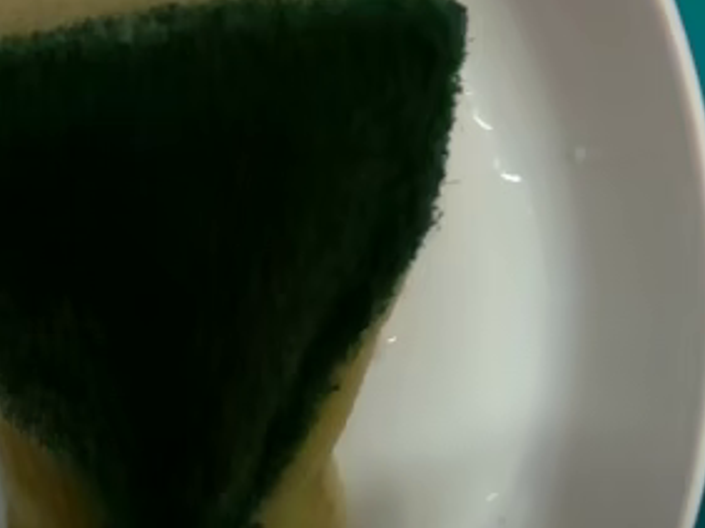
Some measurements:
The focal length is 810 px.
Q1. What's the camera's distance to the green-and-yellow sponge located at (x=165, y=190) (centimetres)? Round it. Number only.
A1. 7

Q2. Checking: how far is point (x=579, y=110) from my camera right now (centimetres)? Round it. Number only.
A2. 10

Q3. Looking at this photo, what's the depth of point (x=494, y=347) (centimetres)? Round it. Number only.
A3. 11

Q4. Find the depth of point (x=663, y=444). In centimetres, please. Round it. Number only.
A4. 11

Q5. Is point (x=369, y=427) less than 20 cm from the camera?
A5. yes

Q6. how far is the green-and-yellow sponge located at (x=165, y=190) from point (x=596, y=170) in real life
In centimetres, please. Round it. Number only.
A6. 6

